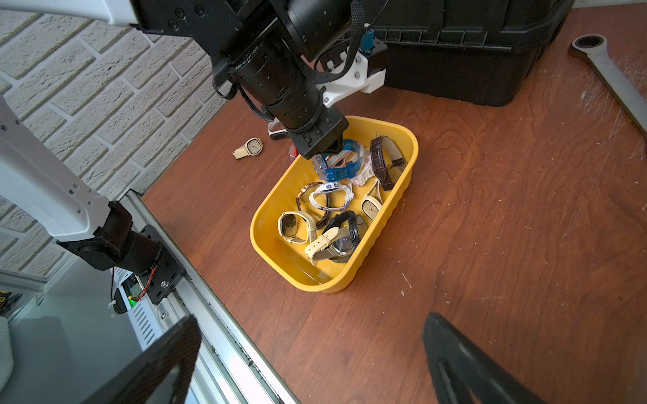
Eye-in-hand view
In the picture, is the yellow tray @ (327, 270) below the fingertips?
No
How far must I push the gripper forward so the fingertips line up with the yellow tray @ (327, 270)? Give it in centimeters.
18.1 cm
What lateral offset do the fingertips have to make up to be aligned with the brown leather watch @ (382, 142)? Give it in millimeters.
94 mm right
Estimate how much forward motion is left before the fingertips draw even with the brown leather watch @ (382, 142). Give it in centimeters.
25.9 cm
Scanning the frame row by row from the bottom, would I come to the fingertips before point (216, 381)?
No
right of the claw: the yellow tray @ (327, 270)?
Yes
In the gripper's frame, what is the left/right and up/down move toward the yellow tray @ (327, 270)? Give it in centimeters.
1.6 cm right / 13.7 cm down
